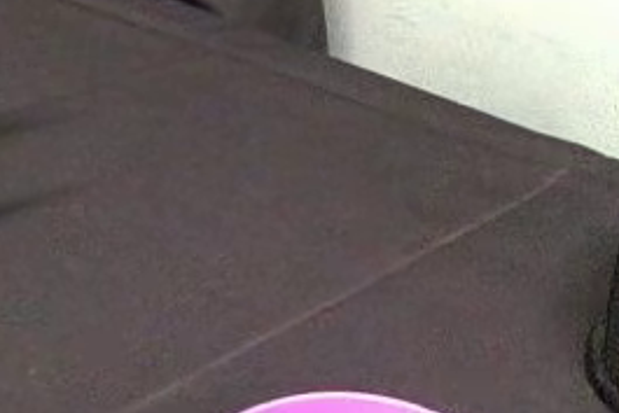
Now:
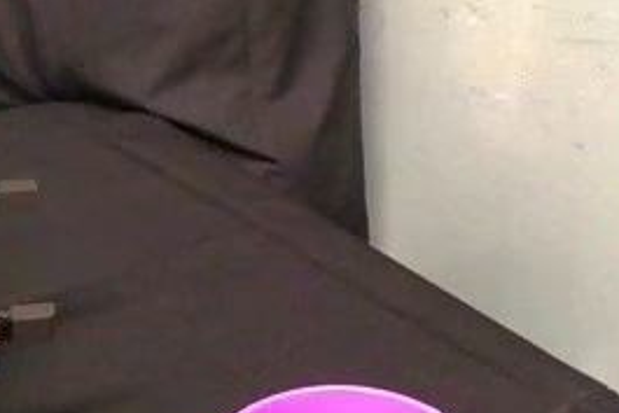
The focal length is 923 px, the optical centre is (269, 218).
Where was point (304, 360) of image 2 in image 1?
[272, 150]
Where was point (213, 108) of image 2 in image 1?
out of view
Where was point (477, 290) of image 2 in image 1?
hidden
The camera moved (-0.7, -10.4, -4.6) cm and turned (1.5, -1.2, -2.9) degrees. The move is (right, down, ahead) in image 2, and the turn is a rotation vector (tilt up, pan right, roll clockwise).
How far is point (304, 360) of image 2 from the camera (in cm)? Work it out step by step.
Same point in image 1: (272, 150)
Lens distortion: small
Without the rotation = (272, 150) rotated by (-1.5, 1.2, 2.9) degrees = (294, 175)
Parallax in y = 175 − 360 = -185 px
Pixels from centre = 175 − 218 = -43 px
Depth = (focal length × move down − pixels from centre × move ahead) / parallax = (923 × (-10.4) − (-43) × (-4.6)) / (-185) = (-9599.2 − 197.8) / (-185) = -9797 / (-185) = 53.0 cm
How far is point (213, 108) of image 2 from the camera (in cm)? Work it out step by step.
Same point in image 1: out of view, so can't triangulate
Depth ≈ 86.3 cm
